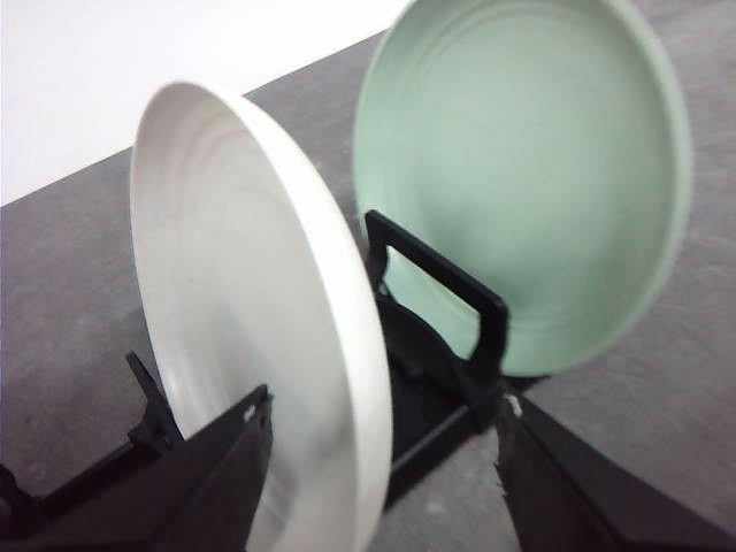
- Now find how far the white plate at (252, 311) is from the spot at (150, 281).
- Approximately 8.4 cm.
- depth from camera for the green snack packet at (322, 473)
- I can't answer that: there isn't a green snack packet in the photo.
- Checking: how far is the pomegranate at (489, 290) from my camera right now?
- This image doesn't seem to have a pomegranate in it.
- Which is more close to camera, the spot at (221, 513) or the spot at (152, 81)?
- The closer one is the spot at (221, 513).
